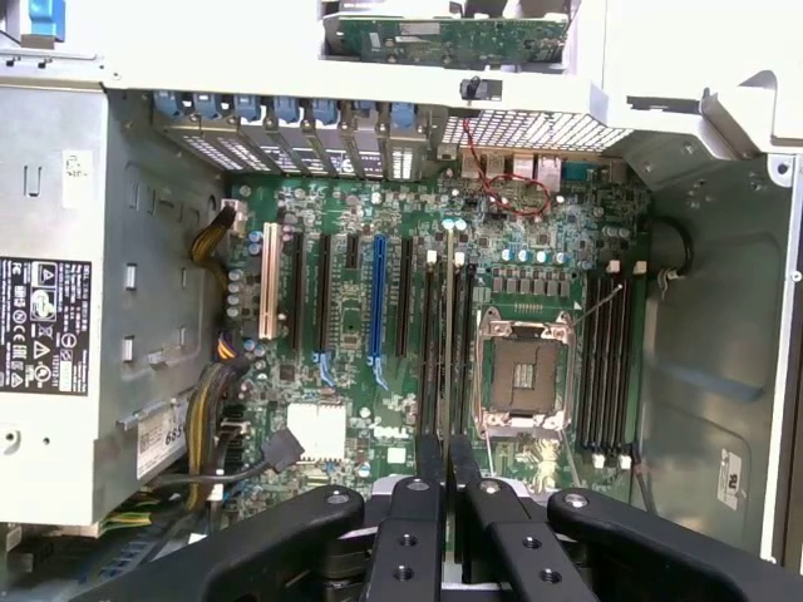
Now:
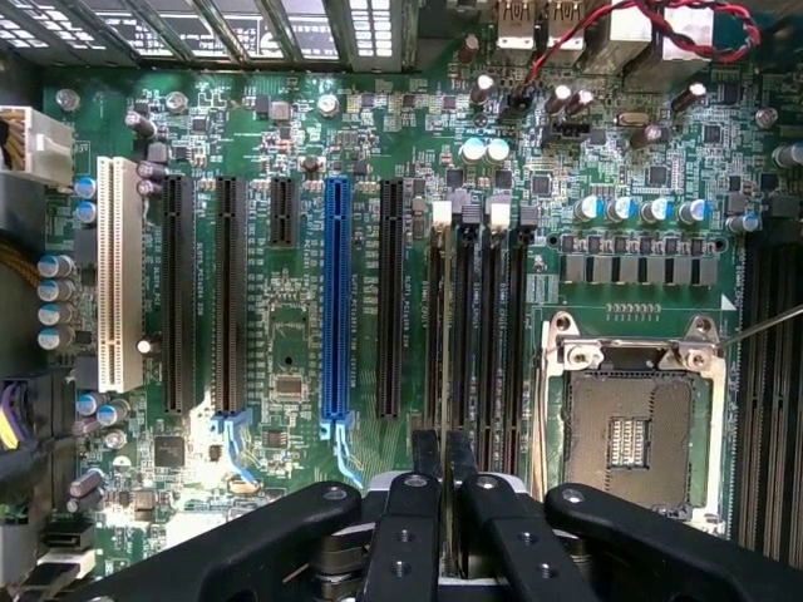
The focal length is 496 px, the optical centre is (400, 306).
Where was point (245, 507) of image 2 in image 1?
[325, 402]
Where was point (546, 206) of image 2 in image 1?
[485, 252]
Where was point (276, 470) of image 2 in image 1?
[342, 384]
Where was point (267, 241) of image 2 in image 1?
[343, 265]
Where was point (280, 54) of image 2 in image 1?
[352, 170]
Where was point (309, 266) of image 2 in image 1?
[363, 279]
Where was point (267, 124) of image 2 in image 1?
[345, 206]
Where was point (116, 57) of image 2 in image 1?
[269, 169]
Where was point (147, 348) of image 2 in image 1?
[283, 317]
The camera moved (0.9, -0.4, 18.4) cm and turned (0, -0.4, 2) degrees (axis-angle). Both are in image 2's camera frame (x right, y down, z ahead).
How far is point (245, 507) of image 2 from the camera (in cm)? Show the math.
Match in image 1: (325, 402)
Lens distortion: small
Corrected for the turn = (325, 402) rotated by (0, 0.4, -2) degrees = (332, 404)
Parallax in y = 404 − 507 = -103 px
Pixels from centre = 404 − 306 = 98 px
Depth = (focal length × move down − pixels from centre × move ahead) / parallax = (496 × (-0.4) − 98 × 18.4) / (-103) = (-198.4 − 1803.2) / (-103) = -2001.6 / (-103) = 19.4 cm
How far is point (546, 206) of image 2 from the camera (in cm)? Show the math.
Match in image 1: (485, 252)
Lens distortion: small
Corrected for the turn = (485, 252) rotated by (0, 0.4, -2) degrees = (487, 249)
Parallax in x = 487 − 546 = -59 px
Pixels from centre = 487 − 400 = 87 px
Depth = (focal length × move right − pixels from centre × move ahead) / parallax = (496 × 0.9 − 87 × 18.4) / (-59) = (446.4 − 1600.8) / (-59) = -1154.4 / (-59) = 19.6 cm
